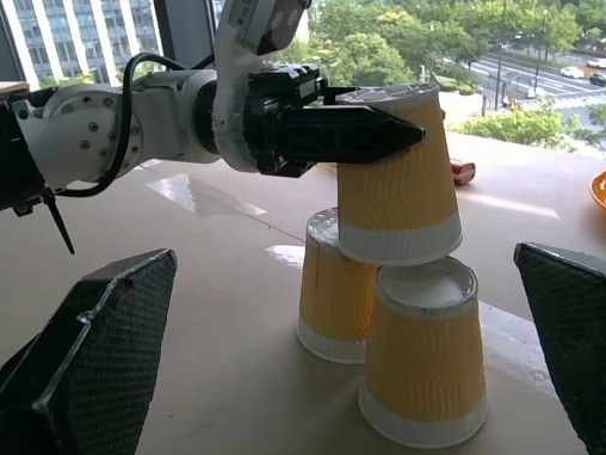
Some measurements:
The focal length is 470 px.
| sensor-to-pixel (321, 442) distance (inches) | 10.5 |
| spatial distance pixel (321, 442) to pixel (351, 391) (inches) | 1.6 |
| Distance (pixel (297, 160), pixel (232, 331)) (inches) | 6.3 |
